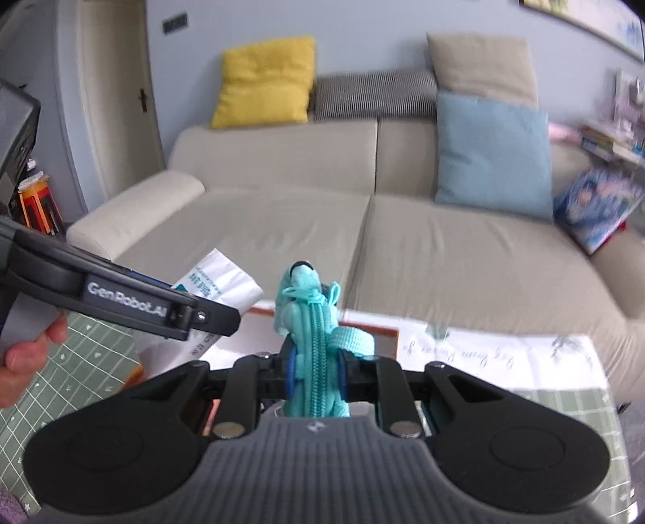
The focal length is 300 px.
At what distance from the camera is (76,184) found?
1751 millimetres

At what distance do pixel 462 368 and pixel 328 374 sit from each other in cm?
40.6

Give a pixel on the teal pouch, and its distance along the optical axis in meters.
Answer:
(313, 343), 0.121 meters

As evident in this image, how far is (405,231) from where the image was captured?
78.4 centimetres

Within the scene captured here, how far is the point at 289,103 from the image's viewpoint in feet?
3.490

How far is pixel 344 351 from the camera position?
114 millimetres

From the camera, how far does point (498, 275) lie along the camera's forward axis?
60.3 centimetres

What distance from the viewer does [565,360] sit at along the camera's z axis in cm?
40.2

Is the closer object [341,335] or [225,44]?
[341,335]

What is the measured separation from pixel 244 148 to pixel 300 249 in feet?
2.100

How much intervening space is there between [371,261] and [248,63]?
1023 millimetres

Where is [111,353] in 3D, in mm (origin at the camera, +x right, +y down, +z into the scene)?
(-407, 161, 480)

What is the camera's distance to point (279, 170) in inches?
44.33

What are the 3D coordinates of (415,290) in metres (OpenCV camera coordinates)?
(0.199, 0.037, 0.598)

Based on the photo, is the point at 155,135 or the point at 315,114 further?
the point at 155,135

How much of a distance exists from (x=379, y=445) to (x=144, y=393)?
62mm

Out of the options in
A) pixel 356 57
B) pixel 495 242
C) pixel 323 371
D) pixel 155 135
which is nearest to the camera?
pixel 323 371

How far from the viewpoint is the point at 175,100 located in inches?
50.15
